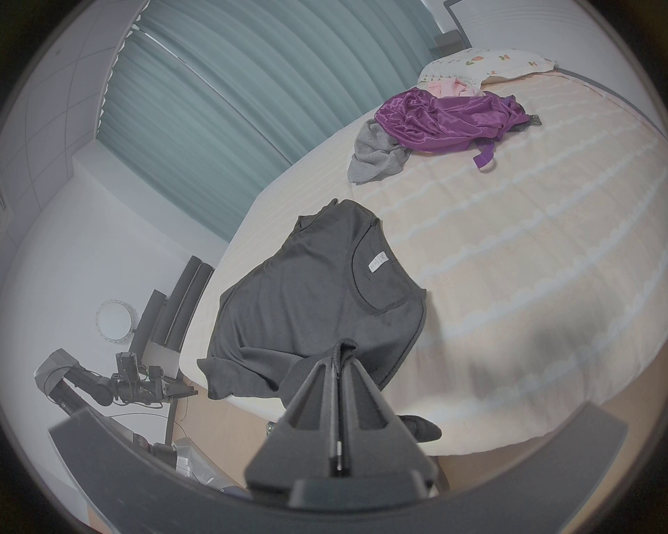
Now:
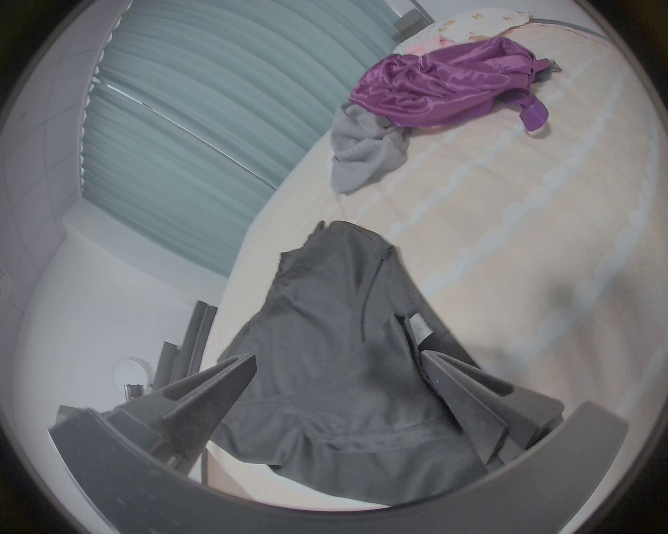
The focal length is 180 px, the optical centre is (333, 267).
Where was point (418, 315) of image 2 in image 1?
[383, 252]
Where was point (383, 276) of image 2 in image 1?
[369, 234]
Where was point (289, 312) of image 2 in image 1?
[301, 255]
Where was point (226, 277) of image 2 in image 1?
[223, 239]
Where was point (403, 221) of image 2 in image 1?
[388, 207]
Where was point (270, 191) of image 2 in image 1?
[285, 164]
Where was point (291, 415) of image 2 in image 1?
[296, 314]
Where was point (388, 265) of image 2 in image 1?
[373, 228]
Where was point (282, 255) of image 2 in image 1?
[299, 217]
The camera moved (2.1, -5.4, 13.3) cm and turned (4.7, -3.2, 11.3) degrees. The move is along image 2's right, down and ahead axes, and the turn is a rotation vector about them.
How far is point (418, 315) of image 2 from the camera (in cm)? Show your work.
Match in image 1: (383, 252)
Lens distortion: small
With the camera's turn undone = (383, 252) rotated by (-4.7, 3.2, -11.3) degrees = (391, 256)
Disparity in y = 256 - 315 = -59 px
Pixels from centre = 256 - 267 = -11 px
Depth = (focal length * move down - pixels from centre * move ahead) / disparity = (180 * (-5.4) - (-11) * 13.3) / (-59) = (-972 - (-146.3)) / (-59) = -825.7 / (-59) = 14.0 cm
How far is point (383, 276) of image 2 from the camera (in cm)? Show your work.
Match in image 1: (369, 234)
Lens distortion: small
With the camera's turn undone = (369, 234) rotated by (-4.7, 3.2, -11.3) degrees = (373, 241)
Disparity in y = 241 - 276 = -35 px
Pixels from centre = 241 - 267 = -26 px
Depth = (focal length * move down - pixels from centre * move ahead) / disparity = (180 * (-5.4) - (-26) * 13.3) / (-35) = (-972 - (-345.8)) / (-35) = -626.2 / (-35) = 17.9 cm
